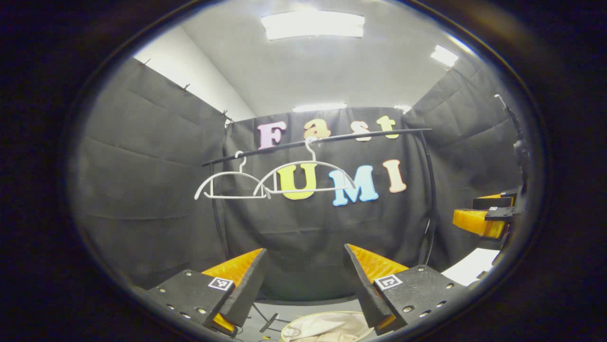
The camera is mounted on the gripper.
distance camera pixel (298, 247)
Answer in cm. Number only.
Answer: 96.7
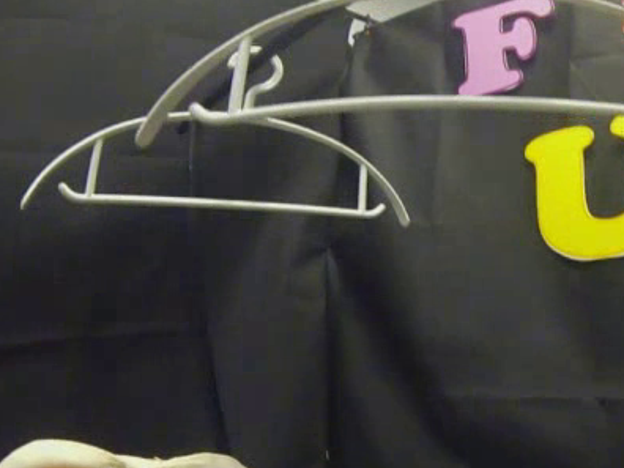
distance camera pixel (579, 170)
Answer in cm. Number only.
Answer: 83.2
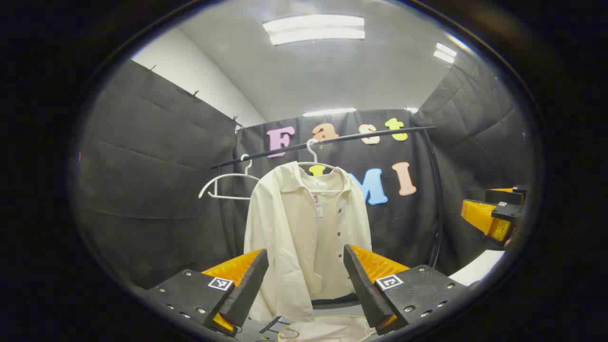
distance camera pixel (255, 227)
Answer in cm. Number only.
Answer: 38.0
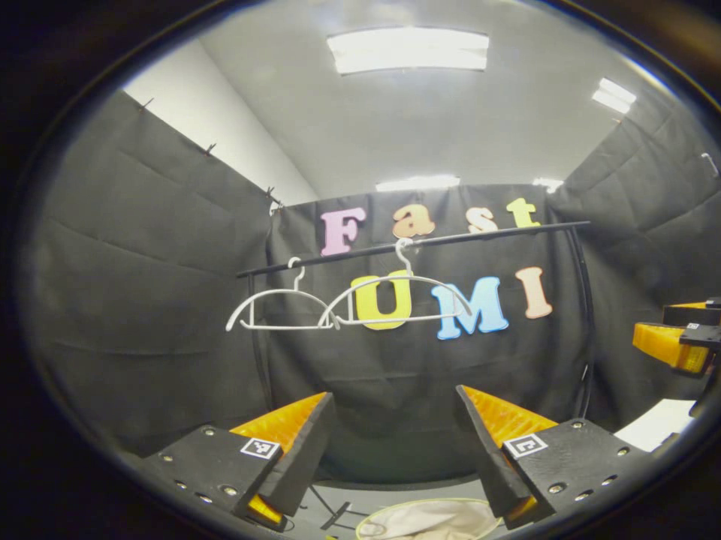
distance camera pixel (554, 154)
Answer in cm. Number only.
Answer: 184.1
